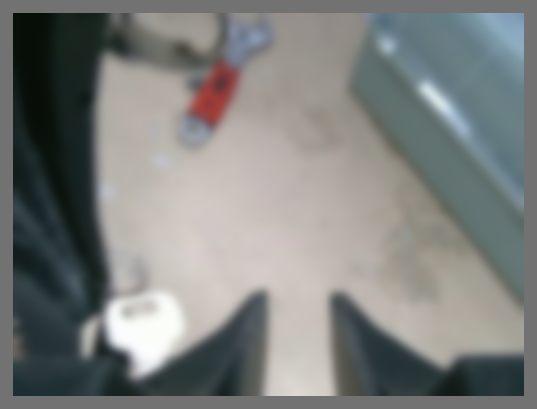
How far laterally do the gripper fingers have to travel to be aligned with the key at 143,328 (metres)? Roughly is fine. 0.06 metres to the left
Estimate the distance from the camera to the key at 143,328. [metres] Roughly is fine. approximately 0.16 metres
